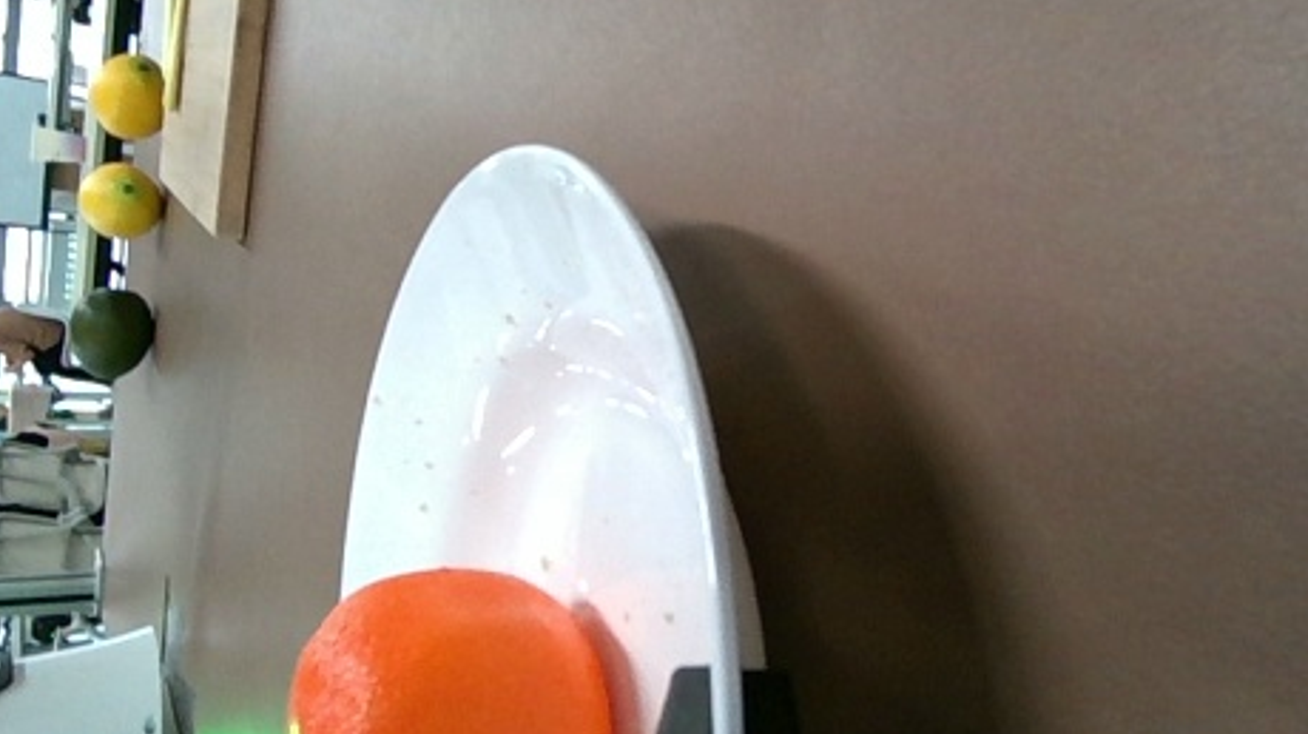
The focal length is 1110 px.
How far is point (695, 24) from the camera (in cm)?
23.4
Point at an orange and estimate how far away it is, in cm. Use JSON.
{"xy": [447, 687], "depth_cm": 20.5}
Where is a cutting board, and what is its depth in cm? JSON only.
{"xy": [206, 146], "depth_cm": 70.2}
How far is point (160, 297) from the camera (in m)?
0.998
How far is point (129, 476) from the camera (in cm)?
114.6
